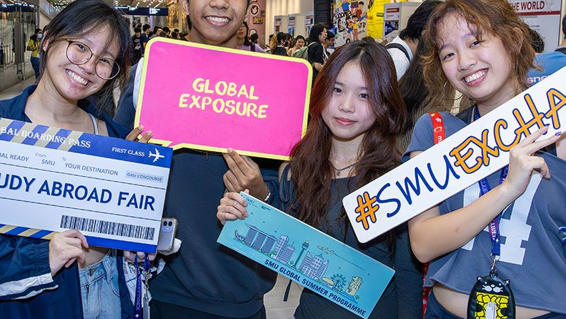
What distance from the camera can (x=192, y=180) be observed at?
70.2 inches

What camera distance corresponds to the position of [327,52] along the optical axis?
9279mm

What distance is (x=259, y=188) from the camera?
172 centimetres

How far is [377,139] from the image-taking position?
1.73 meters

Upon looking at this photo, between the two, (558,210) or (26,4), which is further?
(26,4)

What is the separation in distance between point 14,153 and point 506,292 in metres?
1.16

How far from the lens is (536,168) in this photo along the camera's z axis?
1303 millimetres

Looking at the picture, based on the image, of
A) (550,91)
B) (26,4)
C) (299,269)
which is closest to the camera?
(550,91)

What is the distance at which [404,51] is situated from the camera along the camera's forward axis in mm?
3443

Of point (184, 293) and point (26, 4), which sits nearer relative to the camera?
point (184, 293)

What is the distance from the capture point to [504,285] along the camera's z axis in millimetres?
1389

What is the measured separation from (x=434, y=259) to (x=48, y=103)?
1059 mm

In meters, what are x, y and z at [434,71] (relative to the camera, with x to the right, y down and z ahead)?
(0.40, -0.23, 1.66)

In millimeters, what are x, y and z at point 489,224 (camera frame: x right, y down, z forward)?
(460, 144, 1406)

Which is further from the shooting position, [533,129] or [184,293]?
[184,293]

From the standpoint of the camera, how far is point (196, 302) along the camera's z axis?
1771mm

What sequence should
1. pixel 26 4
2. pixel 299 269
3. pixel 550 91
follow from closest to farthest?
1. pixel 550 91
2. pixel 299 269
3. pixel 26 4

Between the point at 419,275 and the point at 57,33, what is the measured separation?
3.66 ft

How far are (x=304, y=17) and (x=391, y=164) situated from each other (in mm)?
18520

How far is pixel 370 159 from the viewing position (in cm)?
170

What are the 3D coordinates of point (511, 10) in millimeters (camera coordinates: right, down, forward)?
(547, -357, 1487)

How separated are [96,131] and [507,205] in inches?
42.4

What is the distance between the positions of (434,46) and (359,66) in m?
0.21
